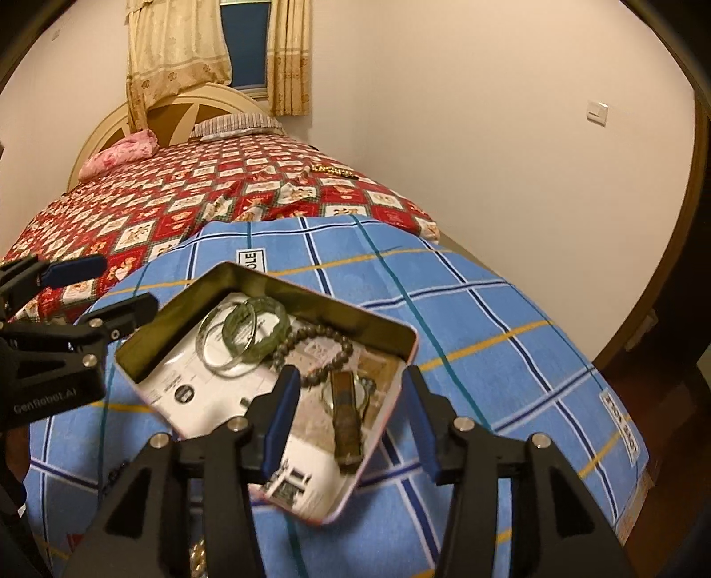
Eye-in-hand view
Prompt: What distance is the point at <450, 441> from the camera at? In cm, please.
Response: Approximately 7.0 cm.

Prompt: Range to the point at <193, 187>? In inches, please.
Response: Looks like 23.8 in.

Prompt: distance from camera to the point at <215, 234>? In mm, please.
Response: The depth is 339 mm.

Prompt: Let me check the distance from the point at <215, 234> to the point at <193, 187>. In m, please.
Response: Close to 0.413 m.

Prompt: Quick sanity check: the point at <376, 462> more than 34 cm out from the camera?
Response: no

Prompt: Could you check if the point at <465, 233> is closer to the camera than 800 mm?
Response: no

